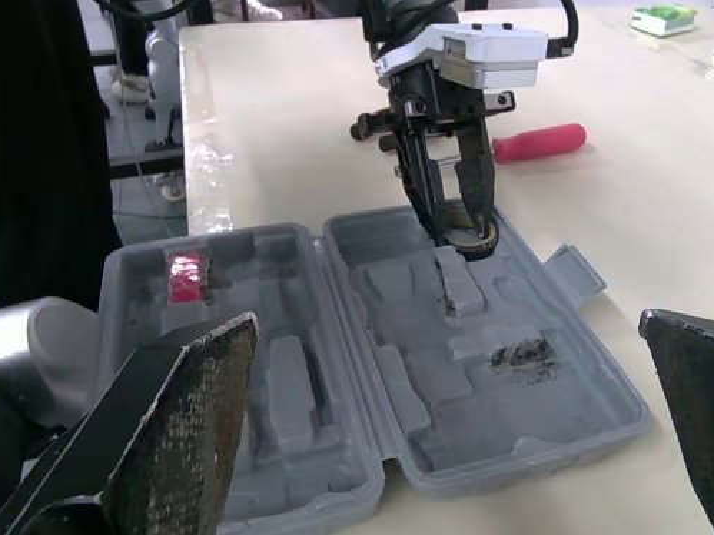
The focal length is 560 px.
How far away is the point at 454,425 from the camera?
0.818ft

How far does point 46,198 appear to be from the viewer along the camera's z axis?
2.837 ft

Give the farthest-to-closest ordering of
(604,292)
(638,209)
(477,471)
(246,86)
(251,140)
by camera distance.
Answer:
1. (246,86)
2. (251,140)
3. (638,209)
4. (604,292)
5. (477,471)

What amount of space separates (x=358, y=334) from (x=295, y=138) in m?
0.265

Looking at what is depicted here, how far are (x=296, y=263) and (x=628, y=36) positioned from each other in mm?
620

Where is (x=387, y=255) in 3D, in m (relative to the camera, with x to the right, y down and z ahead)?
(0.018, -0.008, 0.347)

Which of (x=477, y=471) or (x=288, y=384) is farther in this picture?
(x=288, y=384)

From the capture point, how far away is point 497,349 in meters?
0.280

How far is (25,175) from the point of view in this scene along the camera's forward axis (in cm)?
84.1

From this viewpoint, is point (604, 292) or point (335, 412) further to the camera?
point (604, 292)

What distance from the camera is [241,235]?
13.74 inches

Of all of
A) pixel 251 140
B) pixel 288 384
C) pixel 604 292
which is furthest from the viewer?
pixel 251 140

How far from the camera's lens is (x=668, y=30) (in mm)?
702

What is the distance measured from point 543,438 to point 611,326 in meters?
0.092

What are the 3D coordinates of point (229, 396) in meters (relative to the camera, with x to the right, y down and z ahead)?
(-0.019, 0.020, 0.086)

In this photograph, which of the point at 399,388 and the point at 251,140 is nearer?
the point at 399,388

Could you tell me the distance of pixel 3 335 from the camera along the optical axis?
0.398 m

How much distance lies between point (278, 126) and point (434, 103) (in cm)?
24.1

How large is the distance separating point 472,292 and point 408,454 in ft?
0.365

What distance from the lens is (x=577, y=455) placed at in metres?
0.231

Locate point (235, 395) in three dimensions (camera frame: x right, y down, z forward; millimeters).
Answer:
(-19, 20, 89)

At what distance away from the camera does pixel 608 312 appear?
30.8cm

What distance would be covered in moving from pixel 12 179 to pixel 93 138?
0.131 meters
